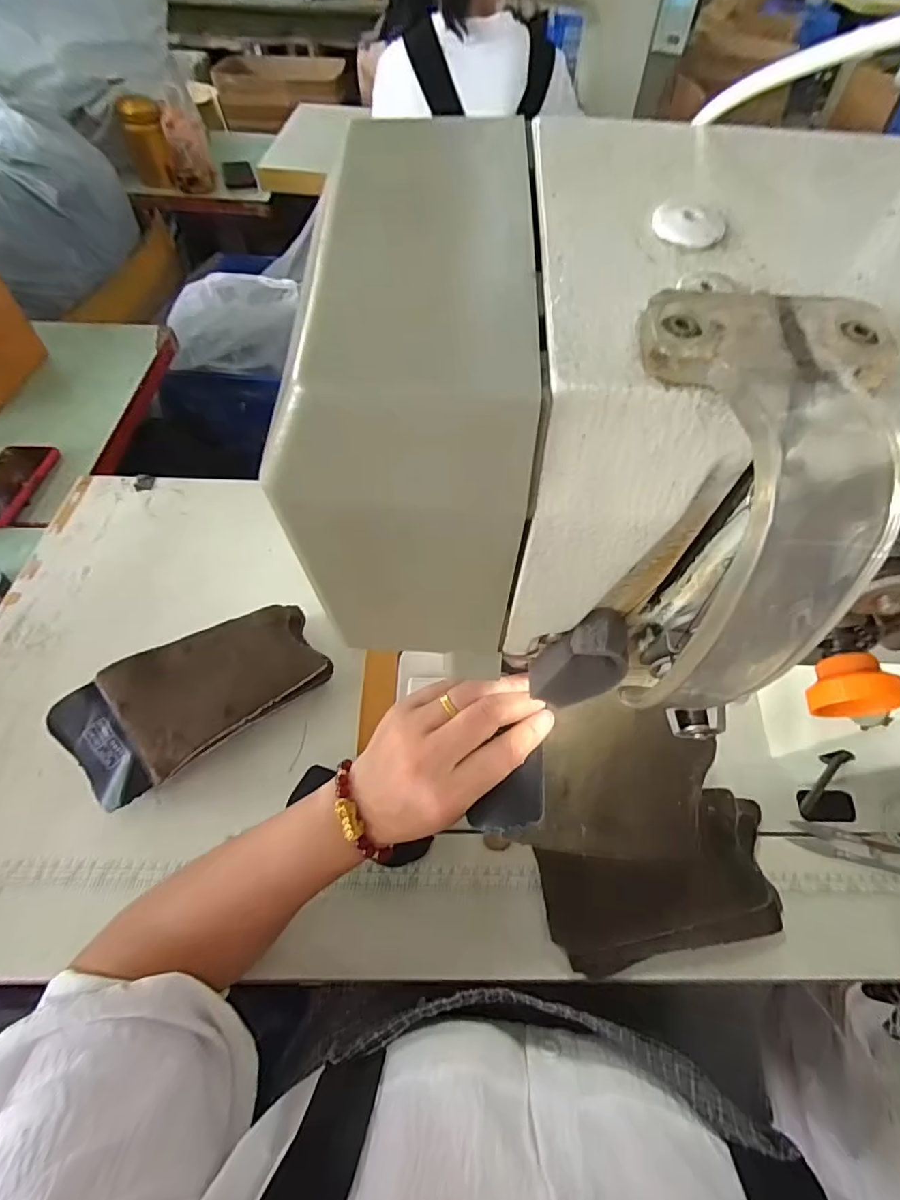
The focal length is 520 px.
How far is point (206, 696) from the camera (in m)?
0.45
